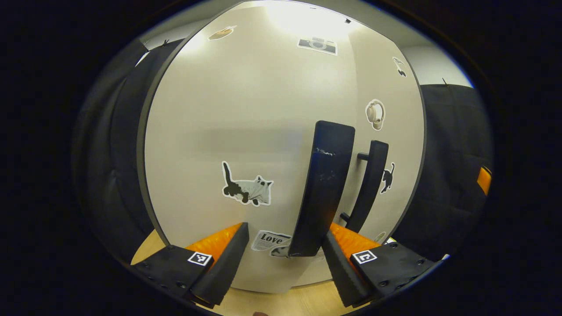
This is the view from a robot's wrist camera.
I want to know how far the spot at x=362, y=139 is from the camera. I need it in cm.
about 15.1 centimetres

need distance the spot at x=279, y=184 to the spot at x=235, y=114
I need it in cm.
about 9.1 centimetres

how far away is the spot at x=264, y=178 from the camera in this shot
I need it in cm.
about 14.1 centimetres

What's the range from the camera to the spot at x=166, y=127? I need it in cm.
about 11.1 centimetres

What's nearer the camera in this picture, the spot at x=279, y=184 or the spot at x=235, y=114?
the spot at x=235, y=114

